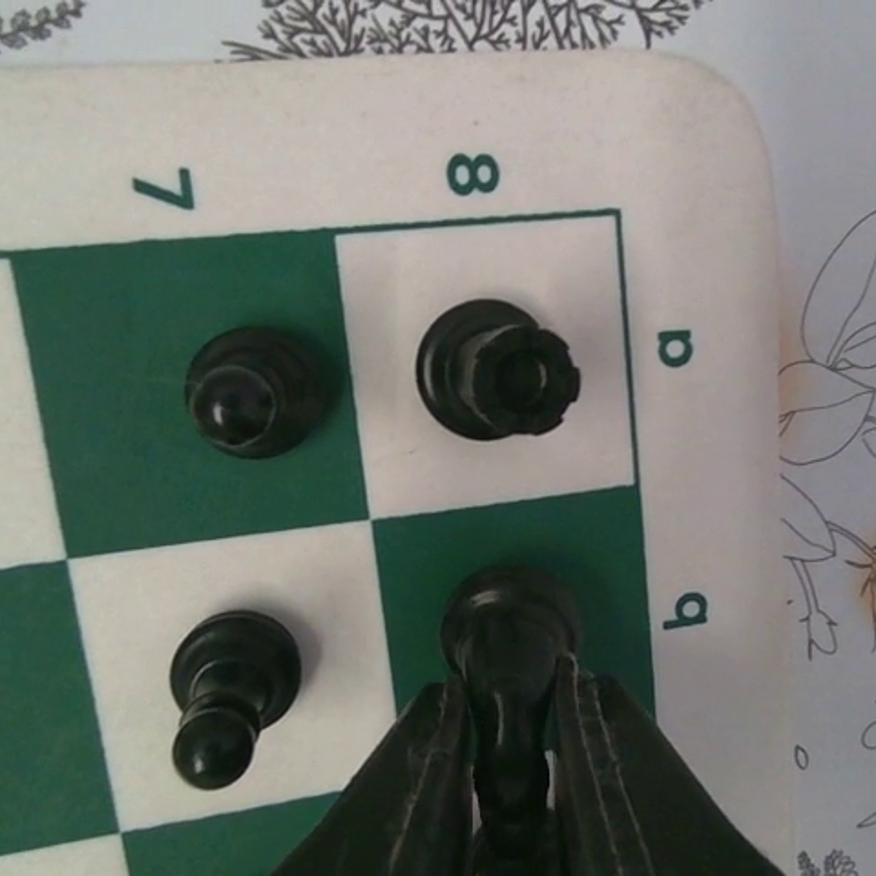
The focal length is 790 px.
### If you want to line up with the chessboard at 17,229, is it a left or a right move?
left

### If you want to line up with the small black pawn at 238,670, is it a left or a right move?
left

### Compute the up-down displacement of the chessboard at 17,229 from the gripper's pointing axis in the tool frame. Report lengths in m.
up by 0.056m

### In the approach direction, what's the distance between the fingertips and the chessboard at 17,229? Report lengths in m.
about 0.019m

